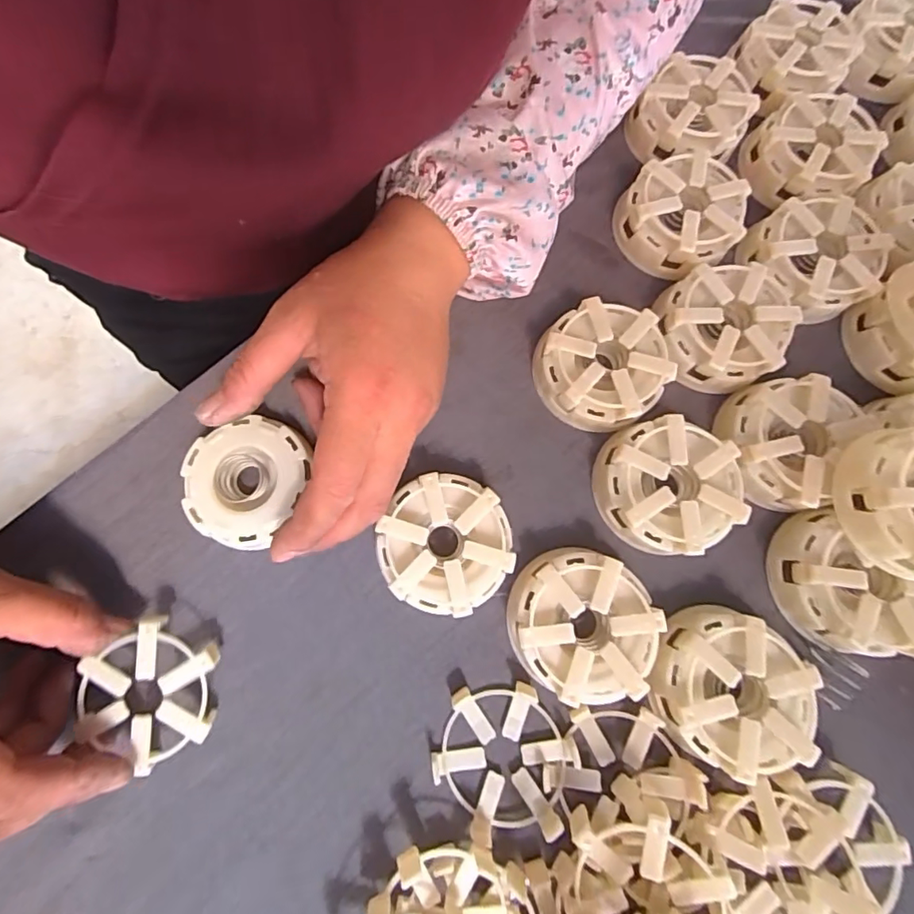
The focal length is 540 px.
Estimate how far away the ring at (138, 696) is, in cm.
24.4
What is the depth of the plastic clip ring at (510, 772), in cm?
24.3
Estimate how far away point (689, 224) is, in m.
0.292
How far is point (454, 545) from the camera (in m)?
0.247
